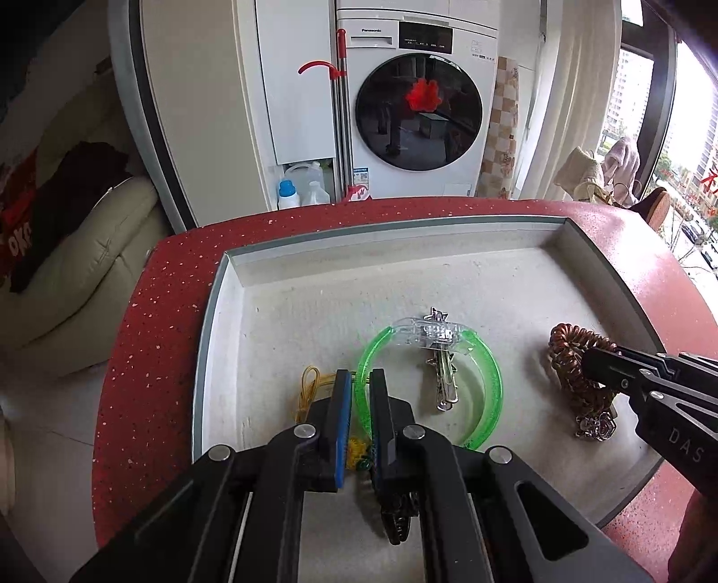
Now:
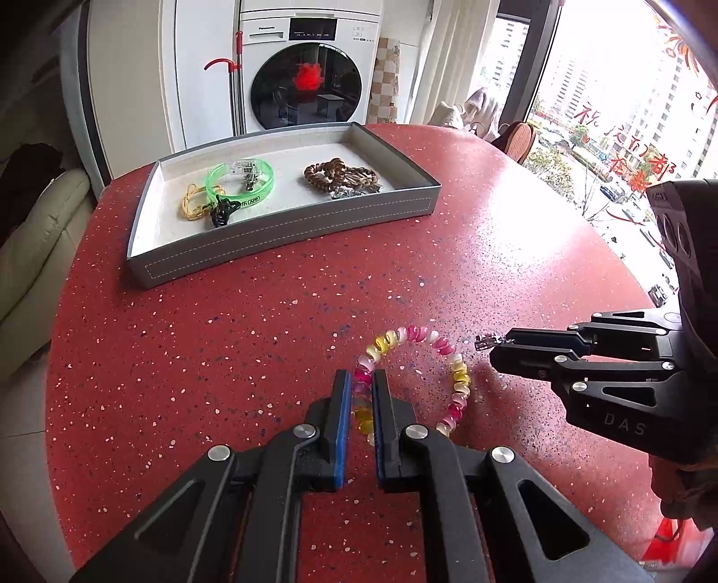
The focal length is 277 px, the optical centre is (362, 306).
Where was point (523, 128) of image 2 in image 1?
[665, 198]
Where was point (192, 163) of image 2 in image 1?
[297, 259]
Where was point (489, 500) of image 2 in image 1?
on the gripper
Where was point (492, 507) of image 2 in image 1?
on the gripper
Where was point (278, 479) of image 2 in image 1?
on the gripper
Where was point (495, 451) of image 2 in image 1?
on the gripper
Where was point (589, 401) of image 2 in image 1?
on the gripper
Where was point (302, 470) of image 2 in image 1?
on the gripper
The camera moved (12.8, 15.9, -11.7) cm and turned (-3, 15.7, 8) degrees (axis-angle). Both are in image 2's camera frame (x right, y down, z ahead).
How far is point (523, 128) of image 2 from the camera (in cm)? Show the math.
In image 1: (665, 198)
Lens distortion: too large to triangulate
Estimated depth ≈ 64.5 cm
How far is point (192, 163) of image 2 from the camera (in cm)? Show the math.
In image 1: (297, 259)
Lens distortion: too large to triangulate
Estimated depth ≈ 28.0 cm
